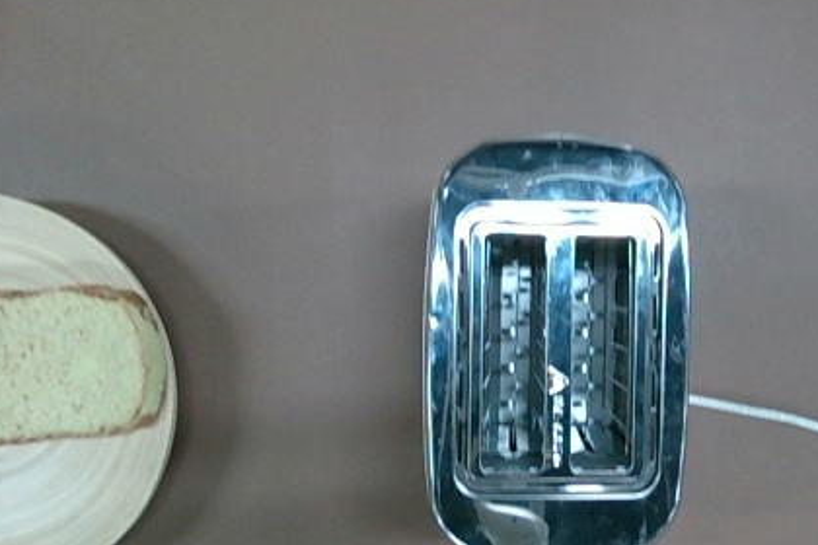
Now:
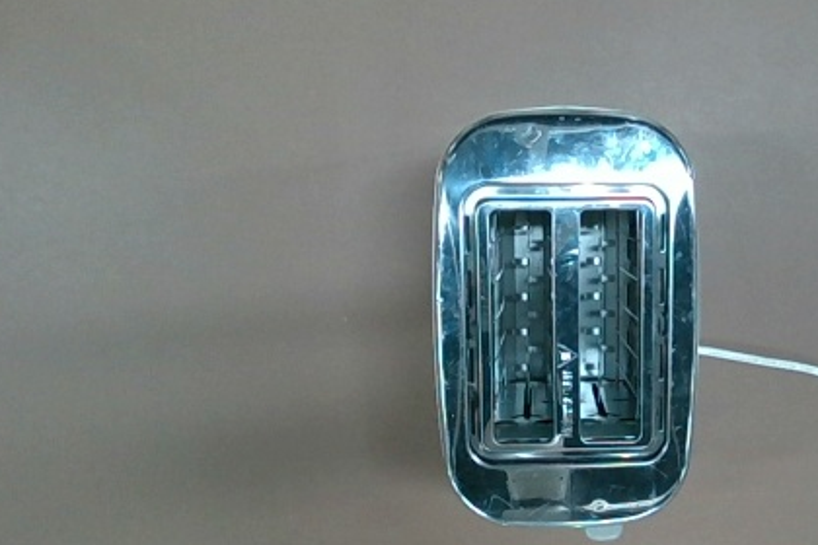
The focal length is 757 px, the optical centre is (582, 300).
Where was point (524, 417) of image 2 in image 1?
[511, 451]
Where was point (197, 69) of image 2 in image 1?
[194, 106]
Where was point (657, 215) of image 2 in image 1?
[651, 243]
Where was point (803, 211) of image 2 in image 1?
[787, 261]
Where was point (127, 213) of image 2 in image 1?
[110, 245]
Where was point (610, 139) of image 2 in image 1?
[606, 166]
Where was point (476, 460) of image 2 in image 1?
[461, 489]
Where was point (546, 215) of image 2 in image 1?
[540, 241]
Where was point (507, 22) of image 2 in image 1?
[501, 72]
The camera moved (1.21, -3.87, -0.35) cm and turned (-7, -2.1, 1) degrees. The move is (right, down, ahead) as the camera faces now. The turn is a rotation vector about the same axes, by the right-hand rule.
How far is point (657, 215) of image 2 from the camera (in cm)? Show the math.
Same point in image 1: (651, 243)
Lens distortion: small
With the camera's turn undone = (651, 243) rotated by (7, 2.1, -1) degrees = (679, 147)
Parallax in y = 147 - 215 = -68 px
Pixels from centre = 147 - 300 = -153 px
Depth = (focal length * move down - pixels from centre * move ahead) / parallax = (757 * (-3.87) - (-153) * (-0.35)) / (-68) = (-2929.59 - 53.55) / (-68) = -2983.14 / (-68) = 43.9 cm
